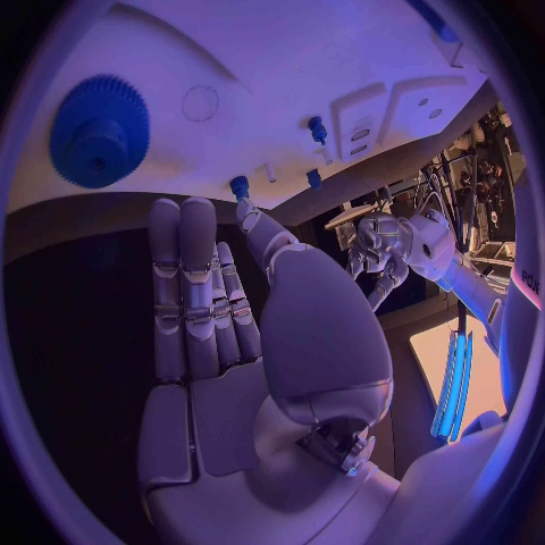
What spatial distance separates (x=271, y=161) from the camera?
6.25 inches

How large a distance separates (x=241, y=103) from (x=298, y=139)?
0.08m

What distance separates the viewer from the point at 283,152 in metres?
0.15

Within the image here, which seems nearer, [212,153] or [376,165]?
[212,153]

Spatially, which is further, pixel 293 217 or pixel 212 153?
pixel 293 217

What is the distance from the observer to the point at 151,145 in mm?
73

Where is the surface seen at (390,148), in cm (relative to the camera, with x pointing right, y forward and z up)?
(20.7, 17.8, 16.9)

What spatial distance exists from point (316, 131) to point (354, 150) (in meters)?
0.10

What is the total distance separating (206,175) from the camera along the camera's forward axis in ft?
0.45

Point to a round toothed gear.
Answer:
(100,131)

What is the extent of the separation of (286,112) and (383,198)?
1563mm

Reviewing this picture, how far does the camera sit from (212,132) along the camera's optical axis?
0.09 m

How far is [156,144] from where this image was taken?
7.4cm

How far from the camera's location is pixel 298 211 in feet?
1.52

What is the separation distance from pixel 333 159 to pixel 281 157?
9.5cm

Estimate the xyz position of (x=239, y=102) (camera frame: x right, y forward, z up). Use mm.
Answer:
(-19, 76, 88)

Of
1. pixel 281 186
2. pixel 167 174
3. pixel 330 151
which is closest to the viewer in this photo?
pixel 167 174

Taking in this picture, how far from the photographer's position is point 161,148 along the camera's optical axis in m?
0.08
